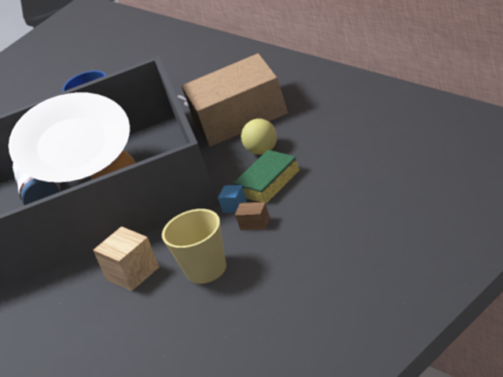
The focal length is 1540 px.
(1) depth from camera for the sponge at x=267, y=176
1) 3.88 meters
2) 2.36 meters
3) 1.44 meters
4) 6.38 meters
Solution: 2
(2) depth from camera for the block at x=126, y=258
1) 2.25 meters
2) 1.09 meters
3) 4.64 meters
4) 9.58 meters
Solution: 1
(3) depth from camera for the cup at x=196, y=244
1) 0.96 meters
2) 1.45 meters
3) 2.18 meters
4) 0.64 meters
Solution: 3
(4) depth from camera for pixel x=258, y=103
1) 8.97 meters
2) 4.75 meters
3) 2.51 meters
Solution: 3
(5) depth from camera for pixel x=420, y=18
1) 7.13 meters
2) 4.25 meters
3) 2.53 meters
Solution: 3
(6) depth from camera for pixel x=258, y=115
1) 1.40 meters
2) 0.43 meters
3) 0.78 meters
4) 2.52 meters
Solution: 4
